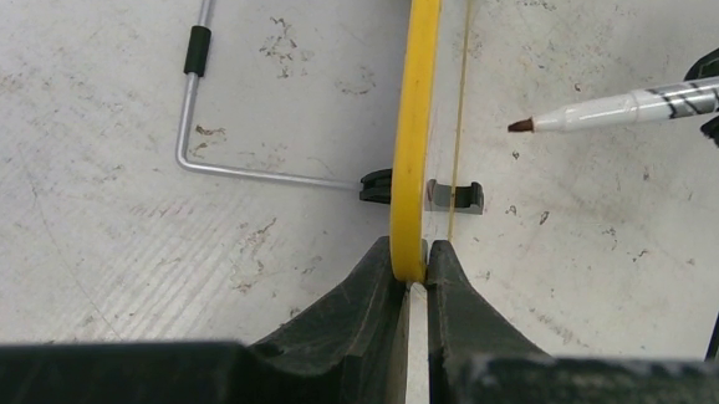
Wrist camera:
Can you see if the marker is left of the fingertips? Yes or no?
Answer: No
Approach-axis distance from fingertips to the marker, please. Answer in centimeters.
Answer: 3.5 cm
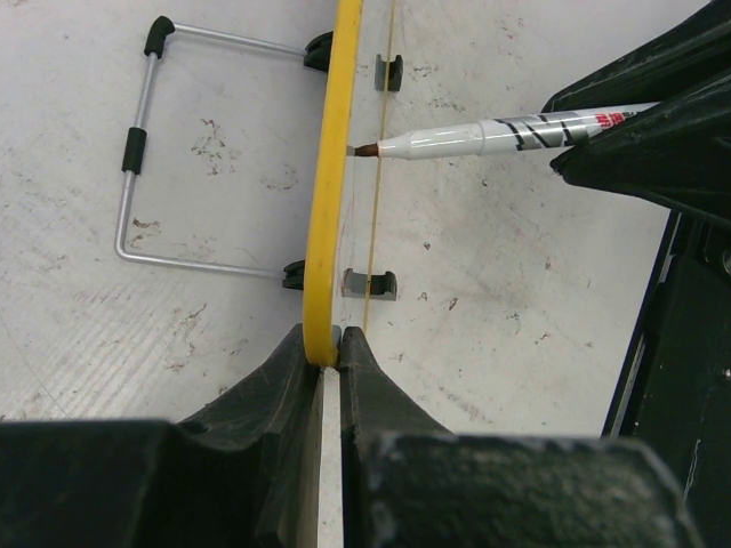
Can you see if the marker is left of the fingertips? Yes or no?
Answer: No
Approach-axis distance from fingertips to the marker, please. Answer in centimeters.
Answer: 3.9 cm
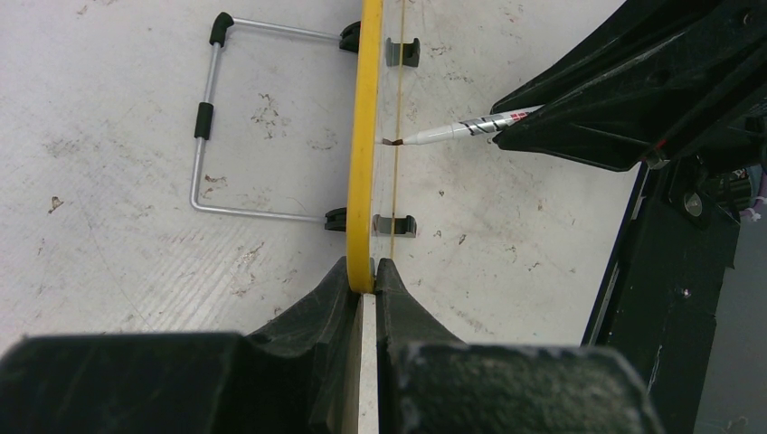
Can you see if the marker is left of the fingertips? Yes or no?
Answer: No
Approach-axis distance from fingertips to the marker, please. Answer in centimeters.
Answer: 10.3 cm
